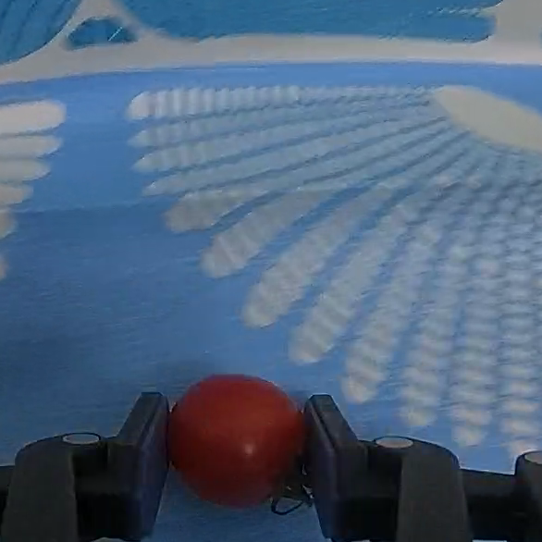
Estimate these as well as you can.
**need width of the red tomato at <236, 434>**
Approximately 0.027m

